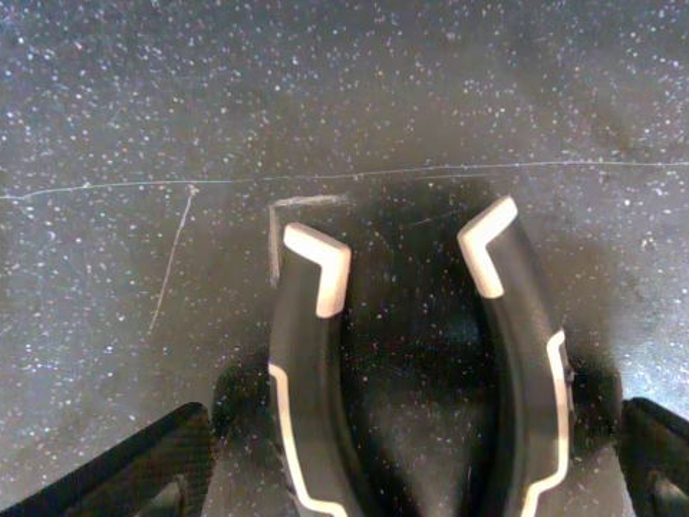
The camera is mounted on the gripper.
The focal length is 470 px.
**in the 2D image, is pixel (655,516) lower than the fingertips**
yes

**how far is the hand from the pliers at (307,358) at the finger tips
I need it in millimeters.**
28 mm

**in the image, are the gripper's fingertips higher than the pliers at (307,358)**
no

